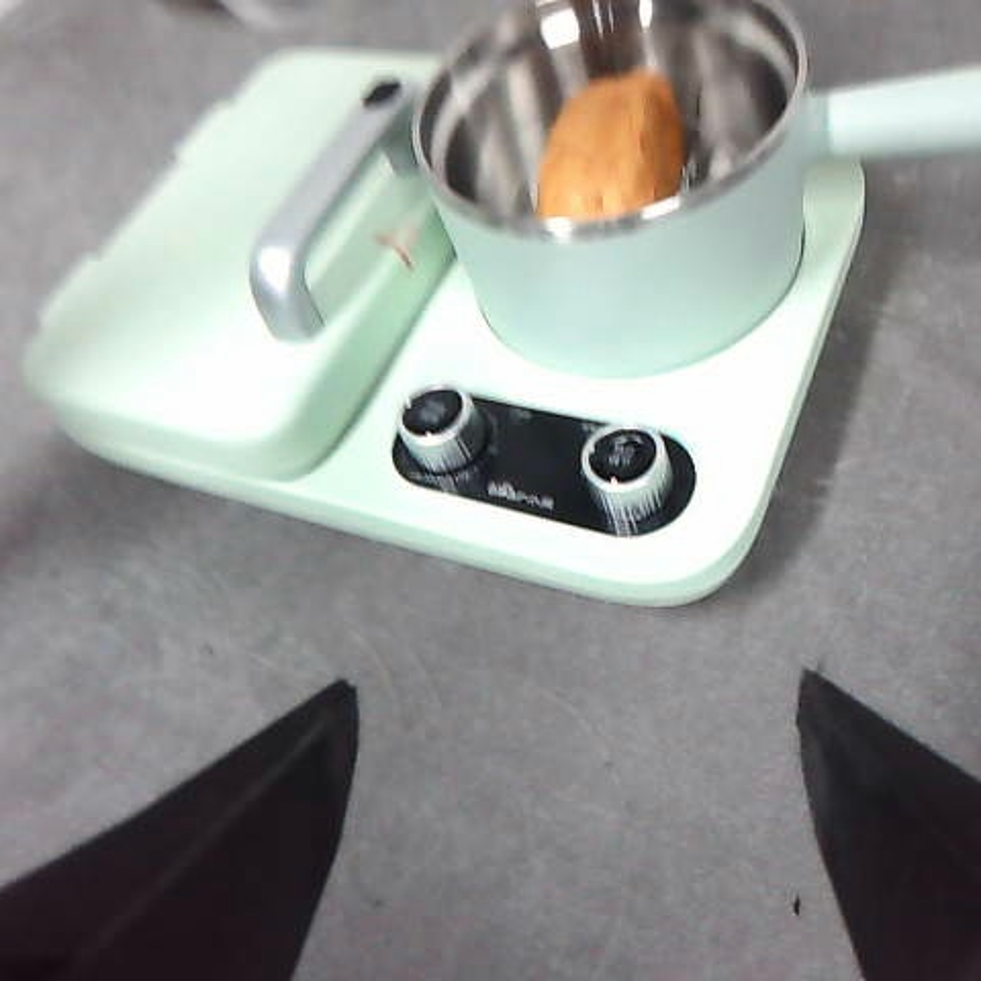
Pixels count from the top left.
Relative to the end effector, the orange-brown potato near (612, 158) falls on the right.
The orange-brown potato near (612, 158) lies ahead of the gripper tips, along the gripper axis, by 11 in.
In my own camera frame, to point at the orange-brown potato near (612, 158) I have to go up.
